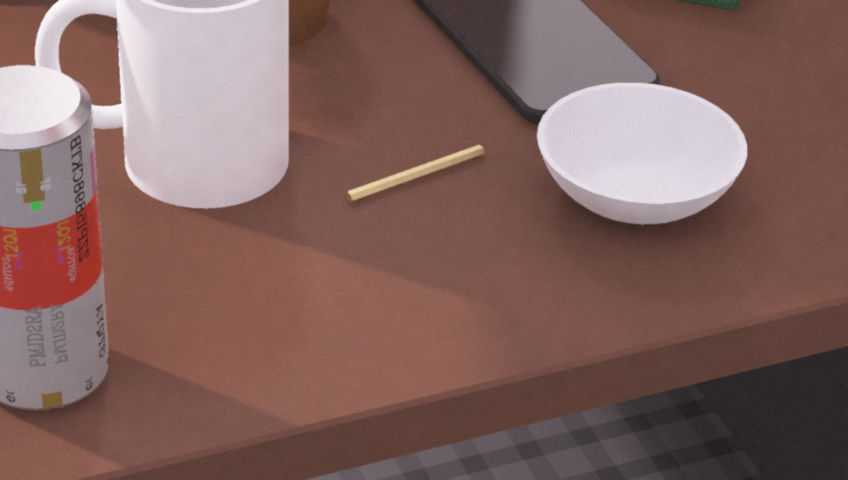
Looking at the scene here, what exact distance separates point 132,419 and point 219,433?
0.036 meters

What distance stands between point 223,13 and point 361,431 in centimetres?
18.6

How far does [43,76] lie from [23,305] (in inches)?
3.45

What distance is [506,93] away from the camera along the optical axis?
3.486 ft

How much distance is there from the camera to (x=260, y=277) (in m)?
0.952

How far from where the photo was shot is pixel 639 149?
1029 mm

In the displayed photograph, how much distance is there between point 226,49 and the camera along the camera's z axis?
0.942 meters

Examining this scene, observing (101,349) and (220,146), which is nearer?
(101,349)

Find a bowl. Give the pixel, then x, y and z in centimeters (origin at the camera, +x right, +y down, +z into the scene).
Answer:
[641, 151], at (10.1, -4.1, 102.8)

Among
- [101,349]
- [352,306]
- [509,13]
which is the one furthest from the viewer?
[509,13]

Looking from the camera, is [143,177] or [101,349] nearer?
[101,349]

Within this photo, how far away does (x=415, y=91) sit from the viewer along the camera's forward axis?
3.512 ft

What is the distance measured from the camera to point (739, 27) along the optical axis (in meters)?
1.127

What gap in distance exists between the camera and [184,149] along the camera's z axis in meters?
0.971

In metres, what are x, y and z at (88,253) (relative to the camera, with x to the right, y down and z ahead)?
(-0.128, 0.005, 0.845)

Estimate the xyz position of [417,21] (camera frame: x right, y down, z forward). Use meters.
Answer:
(-0.003, -0.111, 1.121)

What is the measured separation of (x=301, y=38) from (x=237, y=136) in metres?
0.140

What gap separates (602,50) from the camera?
42.93 inches
